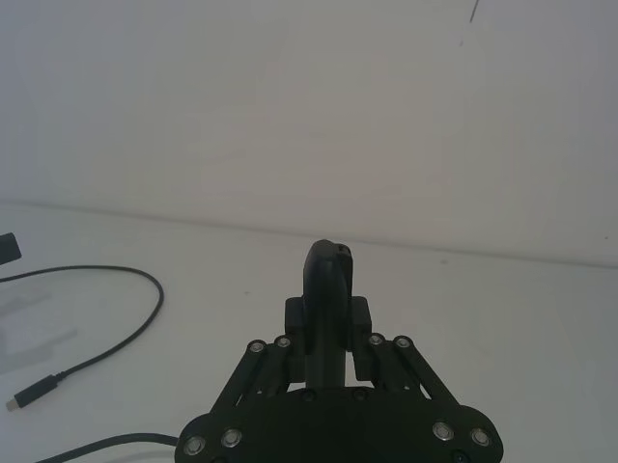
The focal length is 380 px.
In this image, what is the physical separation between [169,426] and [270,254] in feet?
0.895

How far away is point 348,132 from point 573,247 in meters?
0.375

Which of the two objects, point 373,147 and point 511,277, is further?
point 373,147

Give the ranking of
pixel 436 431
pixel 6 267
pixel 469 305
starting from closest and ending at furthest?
pixel 436 431 < pixel 469 305 < pixel 6 267

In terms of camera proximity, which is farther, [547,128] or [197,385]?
[547,128]

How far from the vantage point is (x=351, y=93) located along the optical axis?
1.711ft

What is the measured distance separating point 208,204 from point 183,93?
0.183m

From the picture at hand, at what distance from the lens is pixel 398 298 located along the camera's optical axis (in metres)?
0.442

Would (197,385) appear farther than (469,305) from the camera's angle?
No

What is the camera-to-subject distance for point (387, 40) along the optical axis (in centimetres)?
48.4

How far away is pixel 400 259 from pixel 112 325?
1.207 ft

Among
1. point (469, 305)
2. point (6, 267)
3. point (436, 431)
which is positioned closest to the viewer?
point (436, 431)

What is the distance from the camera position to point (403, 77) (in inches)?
19.68

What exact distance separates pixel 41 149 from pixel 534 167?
80.1 cm

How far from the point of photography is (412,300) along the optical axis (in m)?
0.438

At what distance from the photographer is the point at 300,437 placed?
10.0 centimetres

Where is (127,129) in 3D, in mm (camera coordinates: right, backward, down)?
(-298, -614, -166)

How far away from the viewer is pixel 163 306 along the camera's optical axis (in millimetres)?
418

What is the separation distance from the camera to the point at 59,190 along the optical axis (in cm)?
69.6

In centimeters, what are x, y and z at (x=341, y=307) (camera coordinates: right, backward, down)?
(1.2, -15.6, 3.1)

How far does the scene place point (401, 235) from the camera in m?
0.605

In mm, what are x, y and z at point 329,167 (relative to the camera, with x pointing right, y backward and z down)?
(29, -577, -98)

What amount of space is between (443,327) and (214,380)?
230 millimetres
